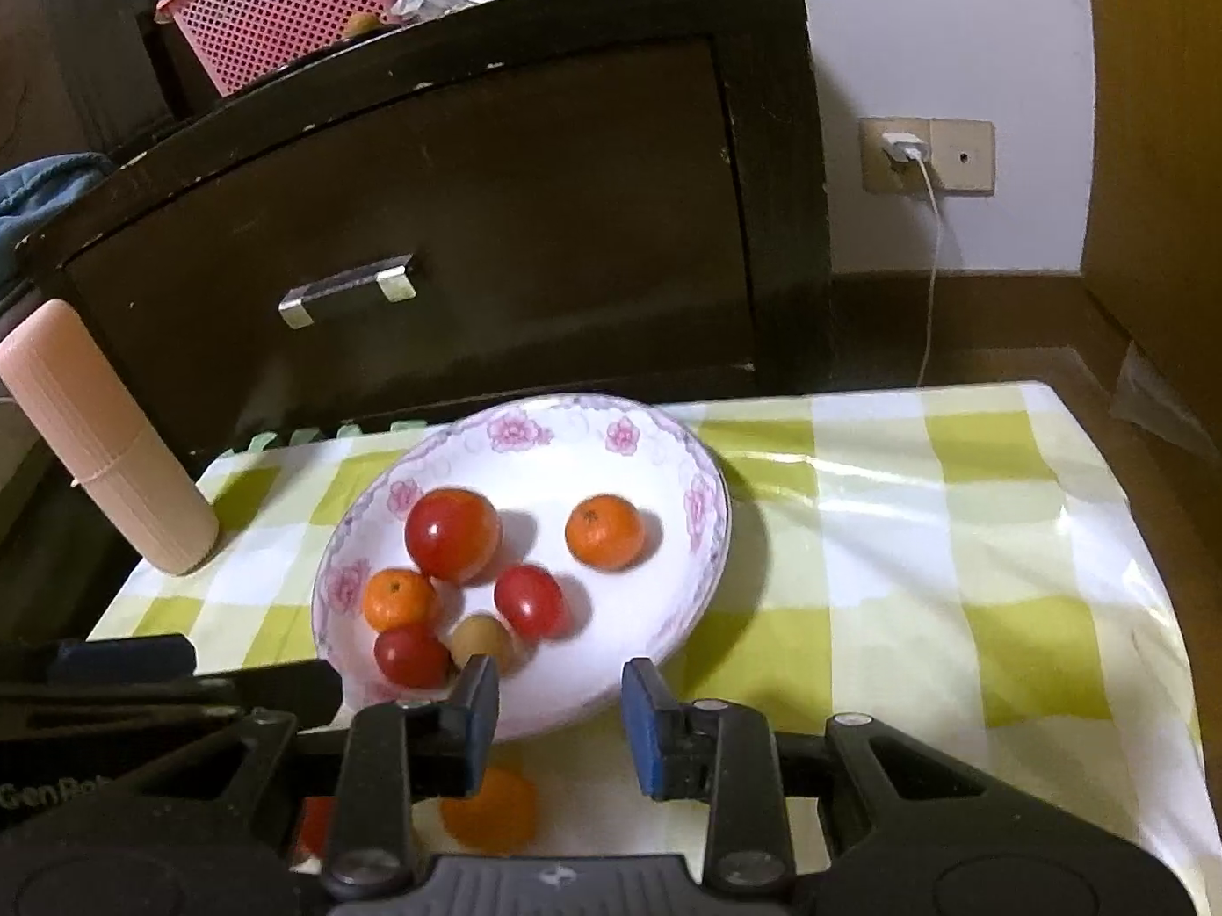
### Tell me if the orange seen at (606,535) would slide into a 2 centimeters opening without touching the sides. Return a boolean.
False

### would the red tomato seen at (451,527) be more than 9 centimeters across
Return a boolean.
False

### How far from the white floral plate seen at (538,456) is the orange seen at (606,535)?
8.4 centimeters

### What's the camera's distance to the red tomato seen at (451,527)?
27.6 centimeters

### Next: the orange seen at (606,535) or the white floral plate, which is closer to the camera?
The orange

